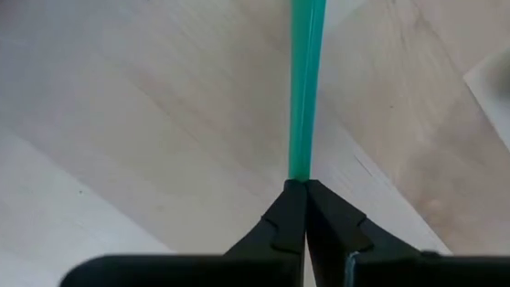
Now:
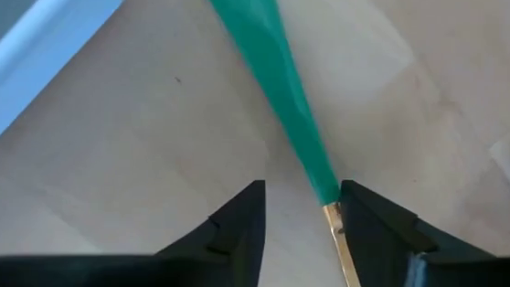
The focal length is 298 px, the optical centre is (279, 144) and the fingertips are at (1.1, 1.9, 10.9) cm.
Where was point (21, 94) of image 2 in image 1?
out of view
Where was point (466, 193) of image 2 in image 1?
[439, 120]
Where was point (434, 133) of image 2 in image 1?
[409, 57]
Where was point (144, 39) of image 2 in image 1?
out of view
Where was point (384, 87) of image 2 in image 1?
[359, 6]
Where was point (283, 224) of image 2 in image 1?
[251, 150]
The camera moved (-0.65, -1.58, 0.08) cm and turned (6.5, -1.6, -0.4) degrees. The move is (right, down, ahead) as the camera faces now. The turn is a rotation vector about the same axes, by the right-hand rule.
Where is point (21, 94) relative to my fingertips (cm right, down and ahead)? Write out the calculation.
Same point in image 1: out of view, so can't triangulate
Depth by eye: about 9.1 cm
Right of the camera: about -8.0 cm
Down from the camera: about -1.6 cm
Offset = (right, down, depth) - fingertips = (-8.0, -1.6, 9.1) - (1.1, 1.9, 10.9) = (-9.1, -3.5, -1.8) cm
Between the fingers? no
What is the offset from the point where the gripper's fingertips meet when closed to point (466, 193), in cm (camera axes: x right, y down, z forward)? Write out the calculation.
Same point in image 1: (439, 120)
Lens distortion: small
Corrected for the turn = (439, 120) rotated by (-6.5, 1.6, 0.4) degrees = (450, 155)
Parallax in y = 155 - 193 = -38 px
Pixels from centre = 155 - 144 = 11 px
Depth = (focal length * move down - pixels from centre * move ahead) / parallax = (298 * (-1.58) - 11 * 0.08) / (-38) = (-470.84 - 0.88) / (-38) = -471.72 / (-38) = 12.4 cm
Right of the camera = (x - centre x) * depth / focal length = (466 - 279) * 12.4 / 298 = 7.8 cm
Down from the camera = (y - centre y) * depth / focal length = (193 - 144) * 12.4 / 298 = 2.0 cm
Offset = (right, down, depth) - fingertips = (7.8, 2.0, 12.4) - (1.1, 1.9, 10.9) = (6.7, 0.1, 1.5) cm
Between the fingers? no
